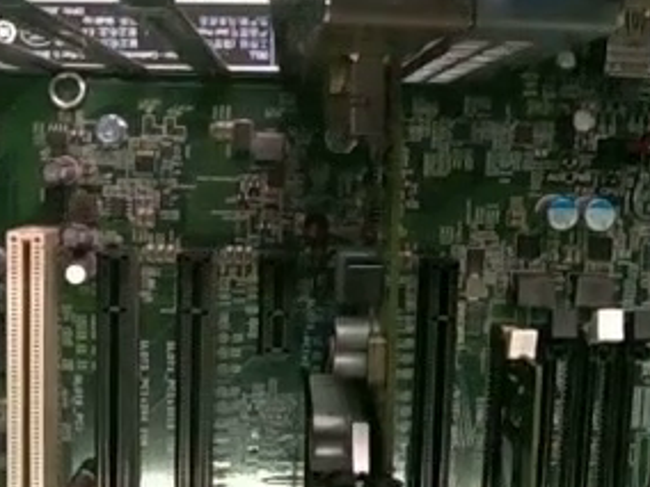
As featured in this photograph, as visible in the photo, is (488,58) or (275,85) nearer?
(488,58)

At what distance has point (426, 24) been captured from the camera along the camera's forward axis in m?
0.12

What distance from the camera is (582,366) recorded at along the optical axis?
233mm

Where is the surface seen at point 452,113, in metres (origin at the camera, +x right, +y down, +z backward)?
(0.032, -0.033, -0.231)

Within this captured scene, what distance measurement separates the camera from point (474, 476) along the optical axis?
0.24 metres

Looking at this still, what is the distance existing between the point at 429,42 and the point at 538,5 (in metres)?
0.03

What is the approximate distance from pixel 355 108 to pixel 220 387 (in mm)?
81

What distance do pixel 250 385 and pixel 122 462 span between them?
0.128ft

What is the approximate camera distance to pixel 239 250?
232 millimetres

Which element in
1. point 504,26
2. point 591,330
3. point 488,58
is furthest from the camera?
point 591,330

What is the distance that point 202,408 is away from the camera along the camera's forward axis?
0.768 ft

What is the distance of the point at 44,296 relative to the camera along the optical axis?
219 mm

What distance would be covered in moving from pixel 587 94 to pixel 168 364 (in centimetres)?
12.8

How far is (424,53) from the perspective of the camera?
0.16m

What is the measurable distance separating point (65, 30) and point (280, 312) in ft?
0.33

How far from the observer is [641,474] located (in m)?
0.24

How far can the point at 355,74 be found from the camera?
19.8 cm

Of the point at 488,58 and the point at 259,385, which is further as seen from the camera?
the point at 259,385

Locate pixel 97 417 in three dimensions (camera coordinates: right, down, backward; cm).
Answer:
(-5.9, 4.5, -23.3)

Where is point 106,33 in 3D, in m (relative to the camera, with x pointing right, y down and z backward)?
(-0.038, -0.036, -0.154)

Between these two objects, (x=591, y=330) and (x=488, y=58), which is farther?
(x=591, y=330)

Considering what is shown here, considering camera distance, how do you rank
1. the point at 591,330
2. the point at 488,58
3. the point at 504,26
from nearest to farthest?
the point at 504,26 < the point at 488,58 < the point at 591,330
